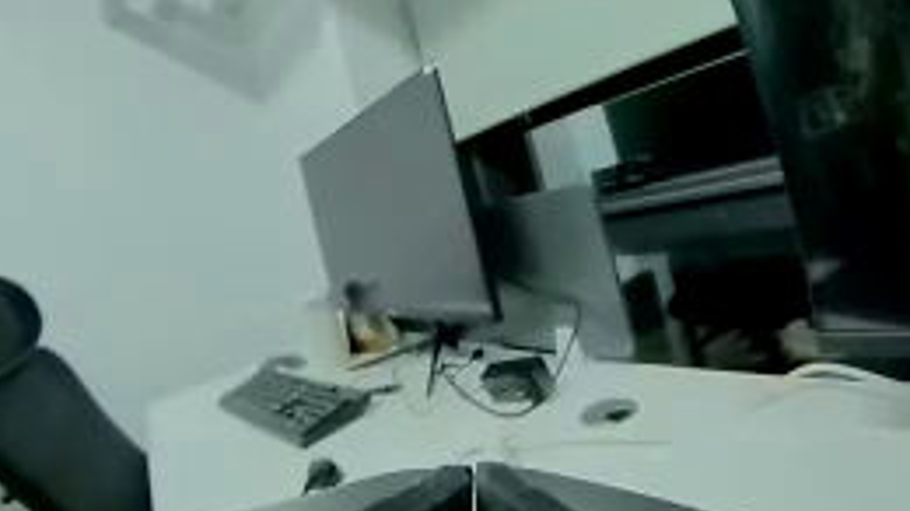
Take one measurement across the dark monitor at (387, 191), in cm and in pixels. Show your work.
Real size: about 33.8 cm
Edges: (367, 111), (418, 315)
Size in pixels = sqrt((418 - 367)^2 + (315 - 111)^2) = 210 px
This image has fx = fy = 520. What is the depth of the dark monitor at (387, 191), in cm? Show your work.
Depth = focal length * real size / size in pixels = 520 * 33.8 / 210 = 83.7 cm
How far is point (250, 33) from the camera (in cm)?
178.9
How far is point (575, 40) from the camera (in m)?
0.924
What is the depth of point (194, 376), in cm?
157.2
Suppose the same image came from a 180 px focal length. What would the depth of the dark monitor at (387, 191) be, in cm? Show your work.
Depth = focal length * real size / size in pixels = 180 * 33.8 / 210 = 29.0 cm
